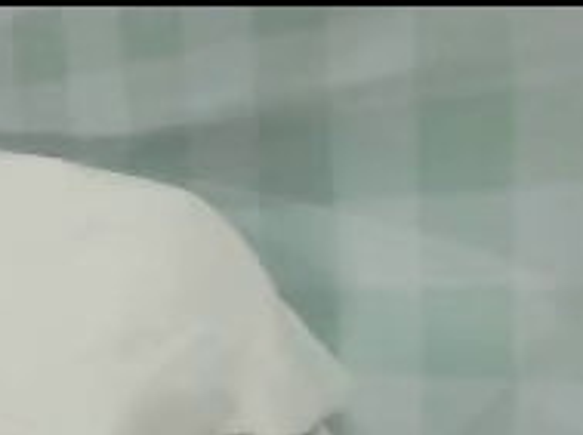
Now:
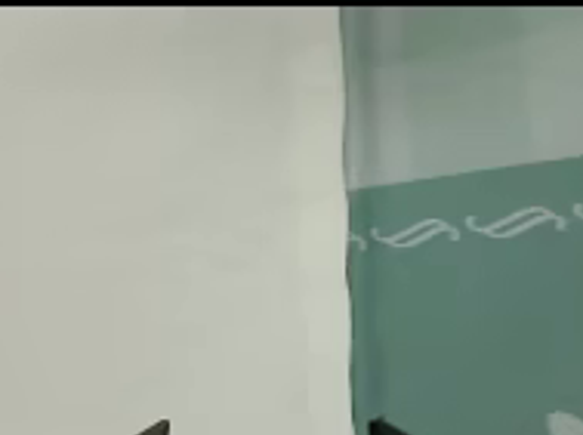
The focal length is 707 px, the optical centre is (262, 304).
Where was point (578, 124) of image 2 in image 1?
out of view
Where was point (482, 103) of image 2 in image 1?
[480, 414]
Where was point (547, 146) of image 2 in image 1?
out of view
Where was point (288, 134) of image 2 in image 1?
[325, 398]
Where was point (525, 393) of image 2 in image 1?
out of view
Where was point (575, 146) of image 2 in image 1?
out of view
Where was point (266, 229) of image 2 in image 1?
out of view
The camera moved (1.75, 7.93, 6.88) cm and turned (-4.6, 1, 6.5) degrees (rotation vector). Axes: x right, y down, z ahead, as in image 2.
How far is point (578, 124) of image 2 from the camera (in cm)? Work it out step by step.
Match in image 1: out of view, so can't triangulate
Depth: about 22.6 cm
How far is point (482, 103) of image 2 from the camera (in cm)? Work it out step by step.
Match in image 1: (480, 414)
Lens distortion: small
Without the rotation = (480, 414) rotated by (4.6, -1, -6.5) degrees = (473, 332)
Shift in y = 332 - 103 = 229 px
Pixels from centre = 332 - 304 = 28 px
Depth = (focal length * move down - pixels from centre * move ahead) / shift = (707 * 7.93 - 28 * 6.88) / 229 = (5606.51 - 192.64) / 229 = 5413.87 / 229 = 23.6 cm
